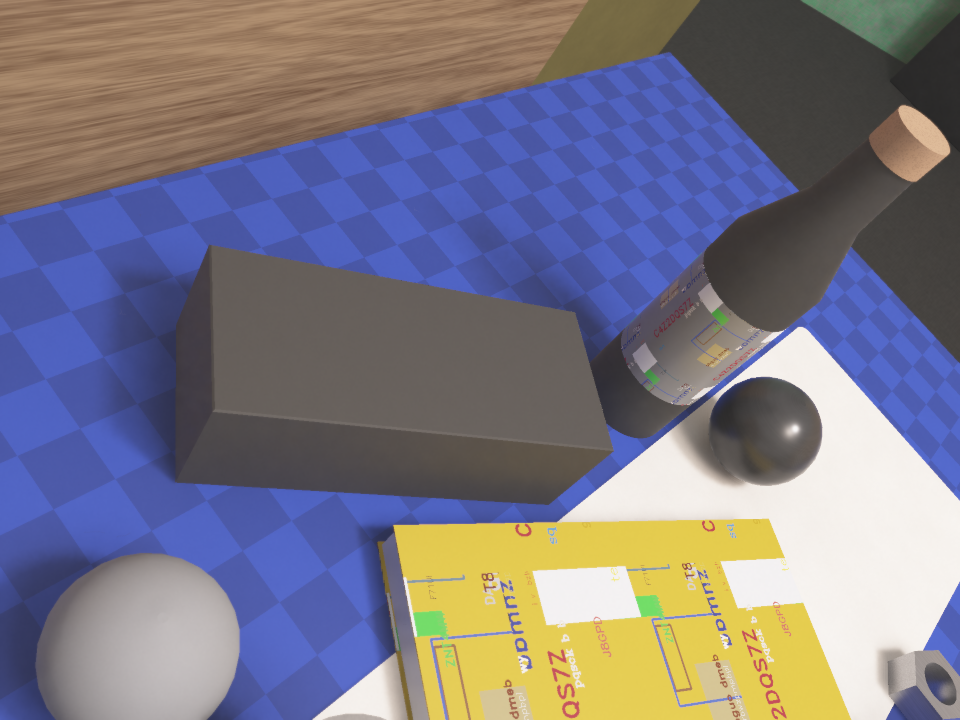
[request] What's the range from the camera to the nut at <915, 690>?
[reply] Depth: 519 mm.
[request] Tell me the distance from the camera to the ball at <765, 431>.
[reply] Its depth is about 527 mm.
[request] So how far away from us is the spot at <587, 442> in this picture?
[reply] 439 mm, roughly.
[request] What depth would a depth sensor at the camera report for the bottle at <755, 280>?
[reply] 451 mm.
